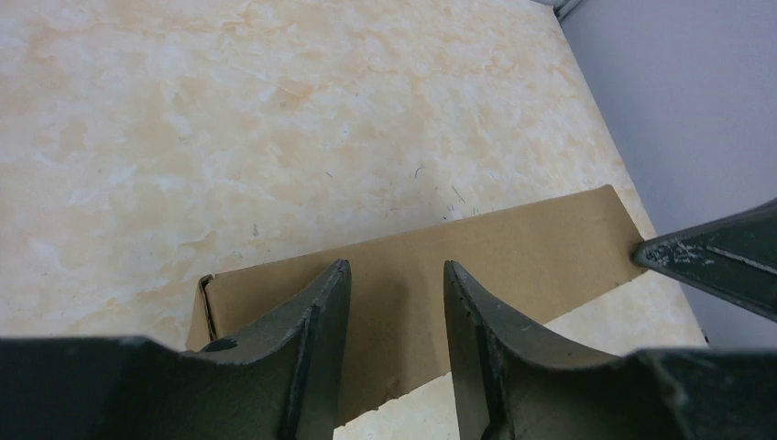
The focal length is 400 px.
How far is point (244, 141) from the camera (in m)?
0.352
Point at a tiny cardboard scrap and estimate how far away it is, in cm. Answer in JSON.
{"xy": [546, 249], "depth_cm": 21.1}
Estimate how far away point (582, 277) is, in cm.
21.7
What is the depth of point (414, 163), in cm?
43.6
